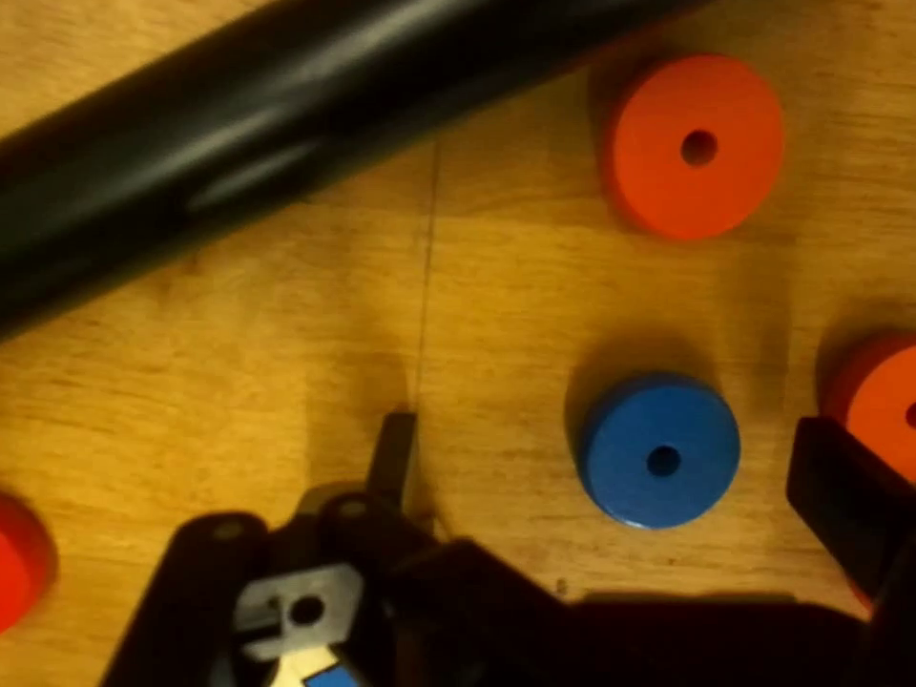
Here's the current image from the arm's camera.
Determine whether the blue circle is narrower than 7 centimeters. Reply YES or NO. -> YES
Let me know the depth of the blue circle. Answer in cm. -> 15.9 centimeters
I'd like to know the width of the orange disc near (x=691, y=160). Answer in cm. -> 3.5 centimeters
